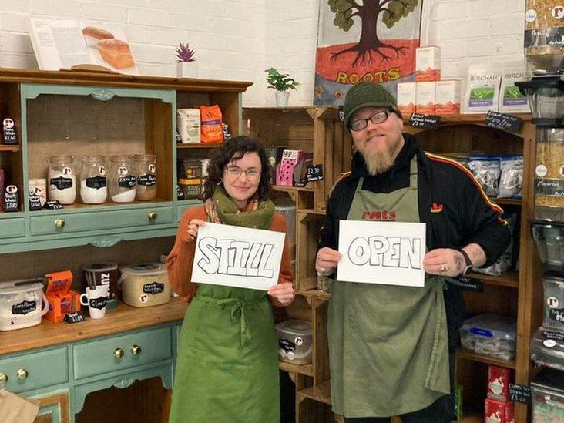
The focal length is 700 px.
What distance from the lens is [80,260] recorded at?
3.43 meters

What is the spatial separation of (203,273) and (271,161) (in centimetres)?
102

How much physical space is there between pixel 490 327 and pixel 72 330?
1.76 metres

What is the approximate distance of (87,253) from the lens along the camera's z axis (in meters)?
3.45

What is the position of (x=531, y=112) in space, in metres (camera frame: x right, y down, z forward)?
(0.93, -0.37, 2.58)

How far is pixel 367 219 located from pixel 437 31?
1.32 m

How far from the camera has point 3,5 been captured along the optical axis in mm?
3095

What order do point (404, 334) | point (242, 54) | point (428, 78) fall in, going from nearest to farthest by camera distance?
point (404, 334) → point (428, 78) → point (242, 54)

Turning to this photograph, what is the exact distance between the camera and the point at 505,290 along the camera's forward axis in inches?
122

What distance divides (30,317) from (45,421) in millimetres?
445

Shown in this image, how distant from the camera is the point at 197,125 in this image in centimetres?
348

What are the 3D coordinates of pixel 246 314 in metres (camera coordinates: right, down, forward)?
(-0.14, 0.39, 2.66)

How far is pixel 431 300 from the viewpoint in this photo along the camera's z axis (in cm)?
234

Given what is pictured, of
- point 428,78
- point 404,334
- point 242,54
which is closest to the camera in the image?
point 404,334

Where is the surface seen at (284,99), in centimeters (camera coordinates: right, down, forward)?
(1, -59, 369)

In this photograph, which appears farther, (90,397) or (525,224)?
(90,397)

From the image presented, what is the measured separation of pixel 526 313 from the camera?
265cm

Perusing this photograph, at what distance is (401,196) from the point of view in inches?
94.5

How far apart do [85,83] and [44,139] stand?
0.40 meters

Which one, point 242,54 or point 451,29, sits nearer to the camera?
point 451,29

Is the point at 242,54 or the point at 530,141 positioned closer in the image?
the point at 530,141

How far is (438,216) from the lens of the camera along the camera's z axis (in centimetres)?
236

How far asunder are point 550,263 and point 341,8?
1851 mm
